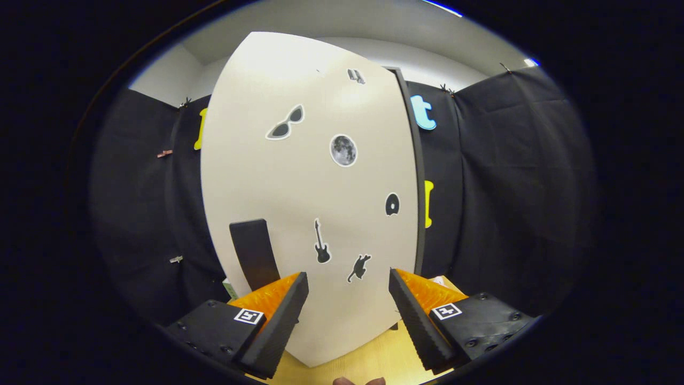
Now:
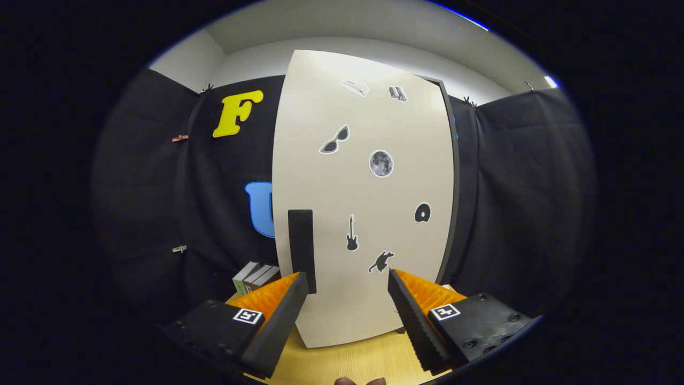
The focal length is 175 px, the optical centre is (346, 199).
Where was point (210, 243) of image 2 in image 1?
[203, 251]
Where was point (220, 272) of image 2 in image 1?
[217, 279]
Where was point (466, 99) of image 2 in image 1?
[442, 87]
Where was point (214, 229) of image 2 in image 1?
[205, 238]
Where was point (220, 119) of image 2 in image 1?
[199, 131]
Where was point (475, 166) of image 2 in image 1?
[458, 152]
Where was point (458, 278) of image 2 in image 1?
[455, 268]
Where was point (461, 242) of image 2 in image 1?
[453, 231]
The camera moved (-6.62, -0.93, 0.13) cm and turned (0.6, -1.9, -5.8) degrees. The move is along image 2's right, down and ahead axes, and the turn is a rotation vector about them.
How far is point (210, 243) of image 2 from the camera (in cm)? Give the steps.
Match in image 1: (203, 251)
Lens distortion: too large to triangulate
Depth ~ 71.8 cm
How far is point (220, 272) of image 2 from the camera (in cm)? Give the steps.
Match in image 1: (217, 279)
Lens distortion: too large to triangulate
Depth ~ 72.6 cm
